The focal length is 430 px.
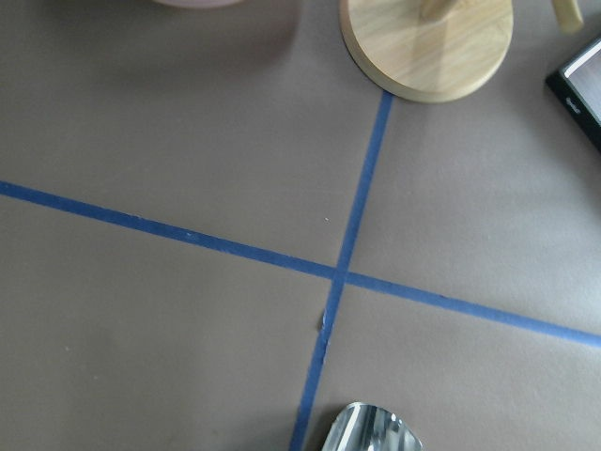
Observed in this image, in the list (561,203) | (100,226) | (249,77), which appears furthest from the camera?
(561,203)

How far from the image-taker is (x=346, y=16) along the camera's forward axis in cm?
35.1

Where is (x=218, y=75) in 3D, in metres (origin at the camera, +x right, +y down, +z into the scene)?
(-0.066, -0.117, 0.343)

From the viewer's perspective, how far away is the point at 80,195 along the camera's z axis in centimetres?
32.4

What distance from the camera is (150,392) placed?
321 mm

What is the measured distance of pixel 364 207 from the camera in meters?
0.351

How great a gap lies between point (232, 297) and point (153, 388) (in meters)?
0.087

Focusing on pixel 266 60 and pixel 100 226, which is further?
pixel 266 60

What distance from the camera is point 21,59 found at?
1.066 ft

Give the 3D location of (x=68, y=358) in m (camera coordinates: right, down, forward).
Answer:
(-0.170, 0.098, 0.316)

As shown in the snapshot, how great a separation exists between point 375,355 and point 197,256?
15.9 cm

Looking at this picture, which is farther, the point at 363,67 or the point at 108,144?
the point at 363,67

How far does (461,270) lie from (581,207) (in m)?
0.125

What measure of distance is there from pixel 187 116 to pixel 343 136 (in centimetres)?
12.4

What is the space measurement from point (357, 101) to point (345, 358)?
20.7cm

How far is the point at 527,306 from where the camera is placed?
1.193ft

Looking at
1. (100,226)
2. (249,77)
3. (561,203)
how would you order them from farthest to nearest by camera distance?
(561,203), (249,77), (100,226)

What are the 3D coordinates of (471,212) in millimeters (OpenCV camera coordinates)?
(142, -9, 363)

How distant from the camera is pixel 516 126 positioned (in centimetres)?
37.3

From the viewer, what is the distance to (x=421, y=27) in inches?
14.04

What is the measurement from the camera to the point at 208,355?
0.328m

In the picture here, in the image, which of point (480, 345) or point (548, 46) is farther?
point (548, 46)

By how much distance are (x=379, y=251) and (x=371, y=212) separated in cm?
3.2
